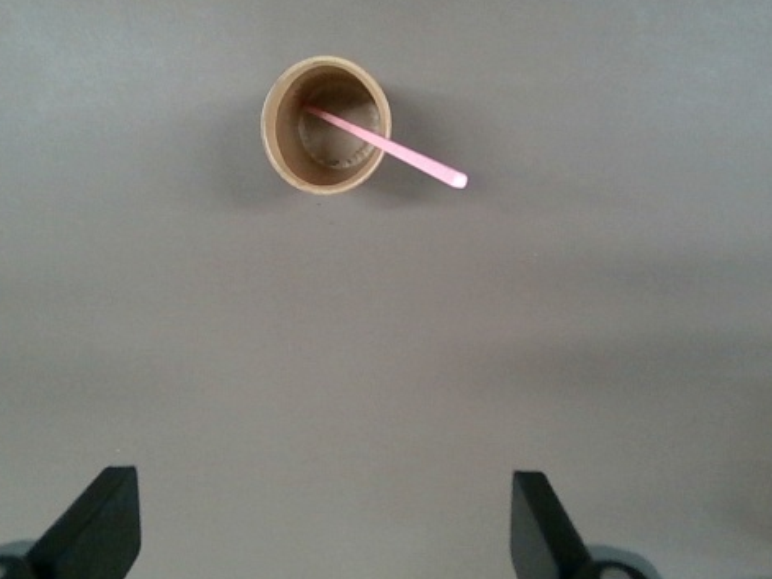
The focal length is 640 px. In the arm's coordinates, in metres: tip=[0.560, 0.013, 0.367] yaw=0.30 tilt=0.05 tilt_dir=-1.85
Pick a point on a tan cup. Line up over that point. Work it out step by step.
Tan cup: at (320, 159)
Spot straight below the gripper: (368, 254)
Error right in the image ≈ -0.036 m
Error up in the image ≈ 0.078 m
Image right, in the arm's axes = (cos(yaw), sin(yaw)) = (cos(0.30), sin(0.30)) = (0.955, 0.296)
Image up, in the arm's axes = (-sin(yaw), cos(yaw)) = (-0.296, 0.955)
Move = error right × image right + error up × image up = -0.036 × (0.955, 0.296) + 0.078 × (-0.296, 0.955) = (-0.057, 0.064) m
Target = tip + move = (0.560, 0.013) + (-0.057, 0.064) = (0.503, 0.077) m
Length of the move = √((-0.057)² + 0.064²) = 0.086 m
Already lined up (within 0.02 m)? 0.086 ≥ 0.02, so no
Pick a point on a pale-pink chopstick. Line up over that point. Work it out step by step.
Pale-pink chopstick: at (431, 168)
Spot straight below the gripper: (368, 254)
Error right in the image ≈ 0.041 m
Error up in the image ≈ 0.074 m
Image right, in the arm's axes = (cos(yaw), sin(yaw)) = (cos(0.30), sin(0.30)) = (0.955, 0.296)
Image up, in the arm's axes = (-sin(yaw), cos(yaw)) = (-0.296, 0.955)
Move = error right × image right + error up × image up = 0.041 × (0.955, 0.296) + 0.074 × (-0.296, 0.955) = (0.017, 0.083) m
Target = tip + move = (0.560, 0.013) + (0.017, 0.083) = (0.577, 0.096) m
Length of the move = √(0.017² + 0.083²) = 0.085 m
Already lined up (within 0.02 m)? 0.085 ≥ 0.02, so no
